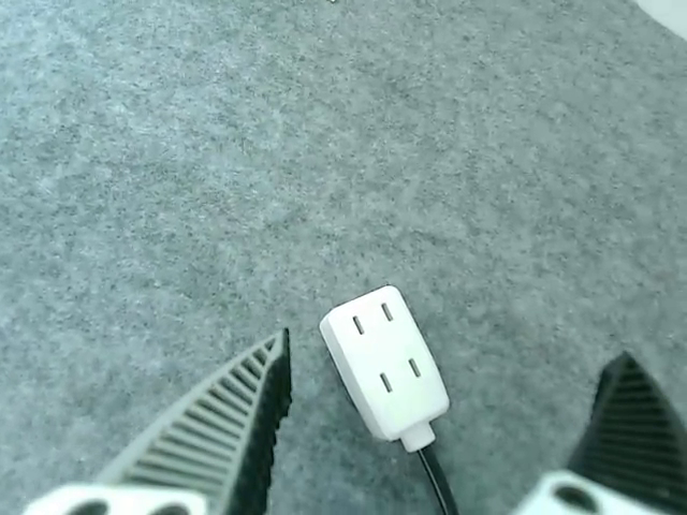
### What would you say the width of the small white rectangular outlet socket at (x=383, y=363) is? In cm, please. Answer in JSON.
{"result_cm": 2.7}

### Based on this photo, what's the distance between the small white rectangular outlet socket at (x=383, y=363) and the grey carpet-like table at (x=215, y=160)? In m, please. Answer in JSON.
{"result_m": 0.086}

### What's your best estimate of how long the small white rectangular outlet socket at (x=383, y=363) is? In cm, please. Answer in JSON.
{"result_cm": 4.8}

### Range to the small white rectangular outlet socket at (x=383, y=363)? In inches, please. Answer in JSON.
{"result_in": 5.5}

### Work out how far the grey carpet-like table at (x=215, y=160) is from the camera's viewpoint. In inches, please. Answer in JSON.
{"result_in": 6.4}

